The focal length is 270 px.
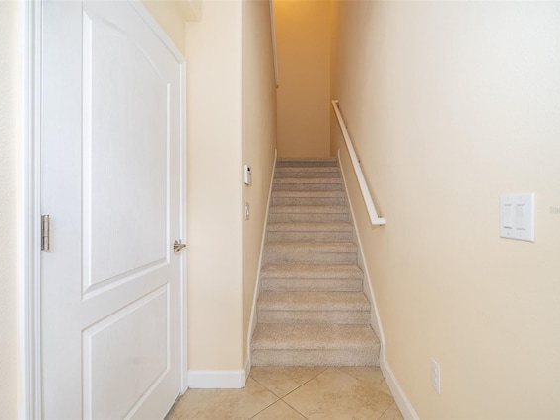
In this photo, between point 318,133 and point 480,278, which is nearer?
point 480,278

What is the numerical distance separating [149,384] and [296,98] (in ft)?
14.8

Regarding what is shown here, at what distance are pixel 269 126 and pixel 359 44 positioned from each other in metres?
1.25

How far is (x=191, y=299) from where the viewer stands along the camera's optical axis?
1622mm

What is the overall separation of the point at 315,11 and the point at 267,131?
9.79 ft

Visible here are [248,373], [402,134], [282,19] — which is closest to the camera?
[402,134]

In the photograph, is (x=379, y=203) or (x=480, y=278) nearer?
(x=480, y=278)

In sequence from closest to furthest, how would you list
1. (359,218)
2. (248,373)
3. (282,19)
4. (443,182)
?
(443,182)
(248,373)
(359,218)
(282,19)

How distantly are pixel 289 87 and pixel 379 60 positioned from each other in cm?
306

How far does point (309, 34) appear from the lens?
4576 millimetres

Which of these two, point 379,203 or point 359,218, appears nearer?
point 379,203

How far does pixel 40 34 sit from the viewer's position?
0.69 meters

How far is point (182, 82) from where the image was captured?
5.06 ft

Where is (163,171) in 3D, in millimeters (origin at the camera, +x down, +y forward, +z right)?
(-199, 1346, -602)

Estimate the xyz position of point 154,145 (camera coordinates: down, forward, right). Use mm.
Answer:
(-311, 1265, -609)

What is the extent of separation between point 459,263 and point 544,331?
0.32m

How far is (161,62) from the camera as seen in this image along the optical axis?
4.32ft

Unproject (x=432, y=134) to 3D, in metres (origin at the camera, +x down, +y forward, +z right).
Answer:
(-0.32, 1.15, 0.64)

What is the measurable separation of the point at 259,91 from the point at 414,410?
8.17ft

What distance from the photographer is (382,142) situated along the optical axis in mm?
1810

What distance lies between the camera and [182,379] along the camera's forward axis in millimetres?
1548

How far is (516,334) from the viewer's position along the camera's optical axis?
753 millimetres

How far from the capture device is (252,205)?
202 cm
